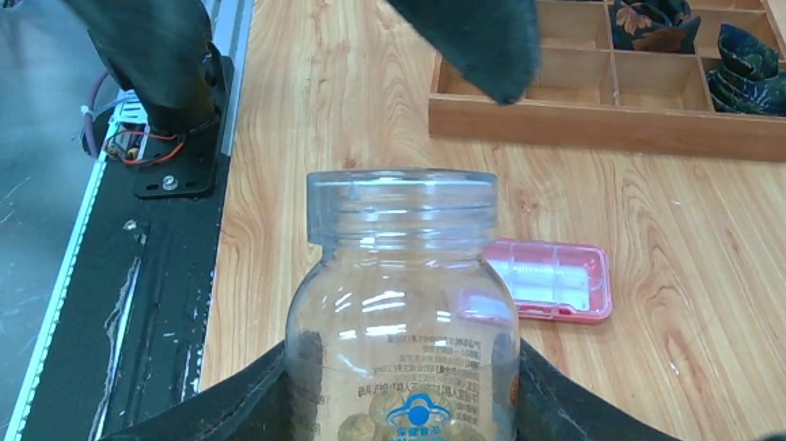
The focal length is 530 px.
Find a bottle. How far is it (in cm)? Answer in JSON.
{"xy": [402, 323], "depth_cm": 9.3}
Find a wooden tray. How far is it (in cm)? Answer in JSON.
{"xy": [584, 90], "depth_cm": 55.5}
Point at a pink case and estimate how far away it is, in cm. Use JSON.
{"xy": [557, 280], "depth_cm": 42.2}
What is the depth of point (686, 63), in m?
0.515
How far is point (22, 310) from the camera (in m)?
0.416
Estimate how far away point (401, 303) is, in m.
0.094
